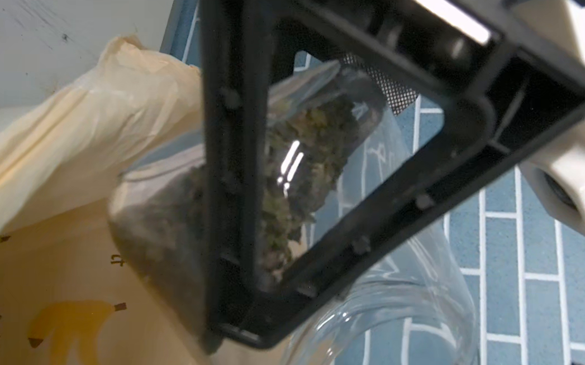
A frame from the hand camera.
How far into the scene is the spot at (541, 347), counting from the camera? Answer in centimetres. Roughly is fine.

I'd say 37cm.

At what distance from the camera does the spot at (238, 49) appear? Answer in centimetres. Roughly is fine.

6cm from the camera.

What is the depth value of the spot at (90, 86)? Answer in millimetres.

I'd estimate 134mm.

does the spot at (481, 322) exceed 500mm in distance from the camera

no

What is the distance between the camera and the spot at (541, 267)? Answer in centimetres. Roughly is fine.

About 39cm from the camera.

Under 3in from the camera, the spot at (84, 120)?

no

